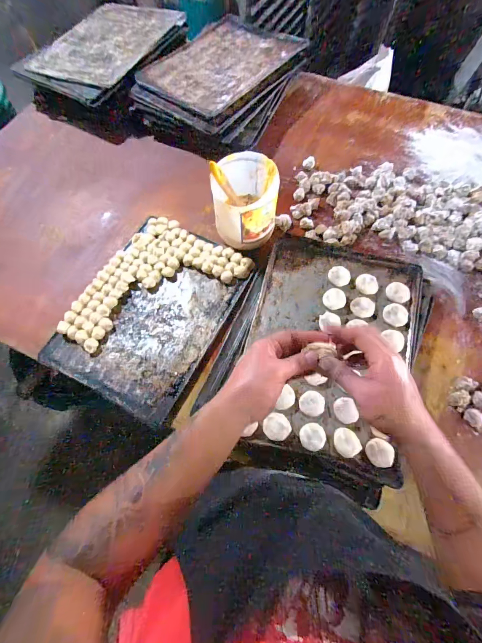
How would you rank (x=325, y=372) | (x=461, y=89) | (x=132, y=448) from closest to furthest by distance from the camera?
(x=325, y=372) < (x=132, y=448) < (x=461, y=89)

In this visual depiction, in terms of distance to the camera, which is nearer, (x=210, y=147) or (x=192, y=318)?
(x=192, y=318)

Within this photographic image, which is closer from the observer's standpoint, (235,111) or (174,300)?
(174,300)

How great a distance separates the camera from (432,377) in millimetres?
627

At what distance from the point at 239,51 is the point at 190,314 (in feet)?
2.751

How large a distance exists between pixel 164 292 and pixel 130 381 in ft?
0.713

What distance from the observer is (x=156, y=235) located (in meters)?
0.753

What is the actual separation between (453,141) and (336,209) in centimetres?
47.0

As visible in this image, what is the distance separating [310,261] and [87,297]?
1.718 feet

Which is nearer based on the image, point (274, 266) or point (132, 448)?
point (132, 448)

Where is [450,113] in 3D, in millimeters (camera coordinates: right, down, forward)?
(630, -627, 904)

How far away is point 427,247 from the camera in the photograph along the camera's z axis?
0.731 m

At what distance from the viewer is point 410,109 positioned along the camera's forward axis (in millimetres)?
914

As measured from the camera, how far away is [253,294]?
682mm

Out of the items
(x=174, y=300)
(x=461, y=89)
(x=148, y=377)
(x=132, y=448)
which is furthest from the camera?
(x=461, y=89)

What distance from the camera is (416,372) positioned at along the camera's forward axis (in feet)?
2.082

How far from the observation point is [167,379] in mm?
640

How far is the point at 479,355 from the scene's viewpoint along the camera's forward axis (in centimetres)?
63.6

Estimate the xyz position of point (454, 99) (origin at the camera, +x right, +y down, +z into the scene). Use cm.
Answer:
(104.6, -108.7, 146.7)

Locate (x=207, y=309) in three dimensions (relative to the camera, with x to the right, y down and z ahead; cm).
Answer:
(-7.9, -2.7, 70.0)

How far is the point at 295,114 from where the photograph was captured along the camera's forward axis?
0.900 m

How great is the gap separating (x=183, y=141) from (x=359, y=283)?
0.646 m

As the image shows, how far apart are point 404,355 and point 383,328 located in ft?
0.220
